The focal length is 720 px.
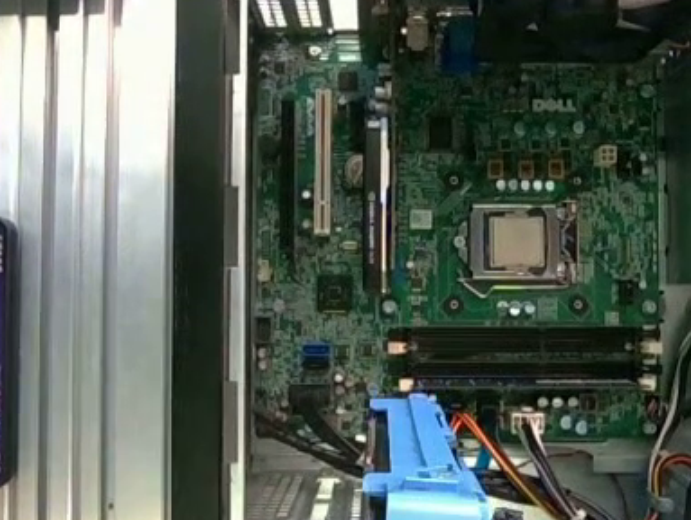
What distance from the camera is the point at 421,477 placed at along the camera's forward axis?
14.3 centimetres

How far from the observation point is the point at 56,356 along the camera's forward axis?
45.4 centimetres

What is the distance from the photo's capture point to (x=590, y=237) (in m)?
0.426

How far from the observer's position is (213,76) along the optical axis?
28.1cm

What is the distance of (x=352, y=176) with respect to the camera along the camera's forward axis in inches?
16.81

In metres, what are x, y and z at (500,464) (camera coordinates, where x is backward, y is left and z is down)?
(-0.373, -0.083, 0.109)

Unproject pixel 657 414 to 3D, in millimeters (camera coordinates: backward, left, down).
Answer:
(-414, -186, 92)

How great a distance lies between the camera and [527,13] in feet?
1.084

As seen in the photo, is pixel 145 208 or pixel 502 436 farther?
pixel 145 208

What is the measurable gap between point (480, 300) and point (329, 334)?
0.093m

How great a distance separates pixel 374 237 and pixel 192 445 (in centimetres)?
14.0

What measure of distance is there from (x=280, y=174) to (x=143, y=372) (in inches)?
5.93

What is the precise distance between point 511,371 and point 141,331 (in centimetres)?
22.9

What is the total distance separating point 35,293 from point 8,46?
159 mm

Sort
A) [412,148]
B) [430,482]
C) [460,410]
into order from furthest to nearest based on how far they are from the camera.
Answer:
1. [412,148]
2. [460,410]
3. [430,482]

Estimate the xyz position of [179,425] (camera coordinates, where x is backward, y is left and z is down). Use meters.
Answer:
(-0.272, 0.063, 0.063)

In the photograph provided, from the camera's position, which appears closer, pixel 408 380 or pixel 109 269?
pixel 408 380

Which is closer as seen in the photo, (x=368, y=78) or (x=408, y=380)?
(x=408, y=380)

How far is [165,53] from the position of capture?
45.9cm

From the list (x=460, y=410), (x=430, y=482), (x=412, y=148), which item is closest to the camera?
(x=430, y=482)

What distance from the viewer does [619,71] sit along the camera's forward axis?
16.95 inches

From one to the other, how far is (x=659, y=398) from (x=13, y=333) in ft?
1.300

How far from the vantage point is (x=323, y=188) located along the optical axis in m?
0.423
